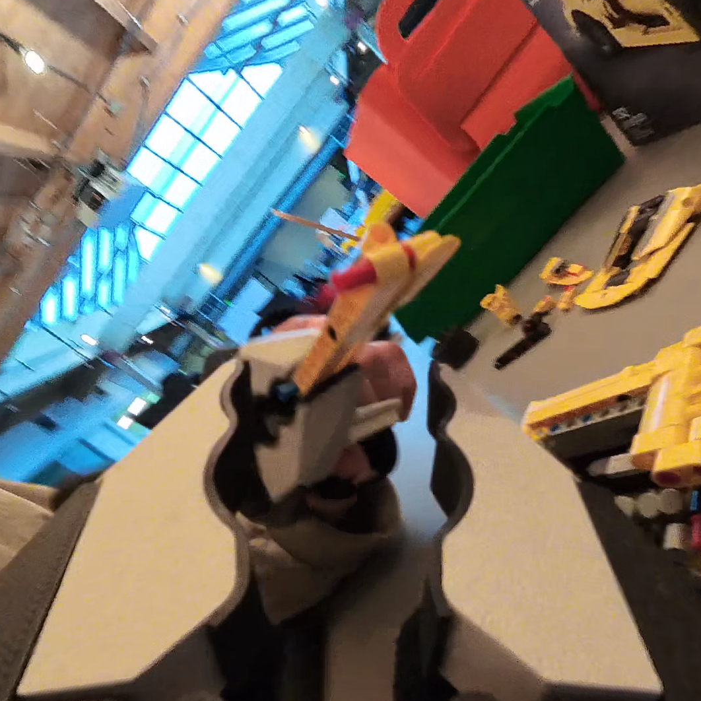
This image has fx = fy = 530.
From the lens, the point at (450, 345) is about 21.0 inches away.
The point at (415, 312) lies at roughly 24.2 inches from the camera.
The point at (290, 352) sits 7.4 inches from the camera.
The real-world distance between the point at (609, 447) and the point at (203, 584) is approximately 7.6 inches.
